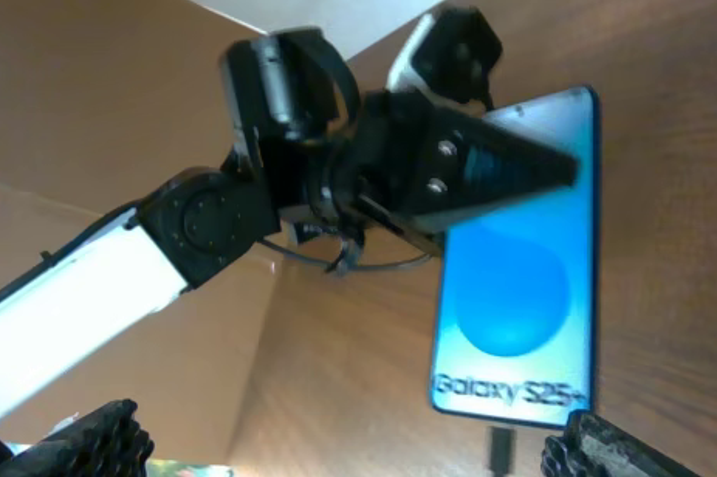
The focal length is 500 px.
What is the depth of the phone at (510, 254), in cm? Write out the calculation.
Physical span ≈ 7.3 cm
Opposite edges: (444, 251), (596, 258)
Span in the image = √((596 − 444)² + (258 − 251)²) = 152 px
Distance = focal length × physical span / span in the image = 500 × 7.3 / 152 = 24.0 cm
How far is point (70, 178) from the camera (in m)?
0.835
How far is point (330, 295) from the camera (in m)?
0.740
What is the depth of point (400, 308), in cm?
56.4
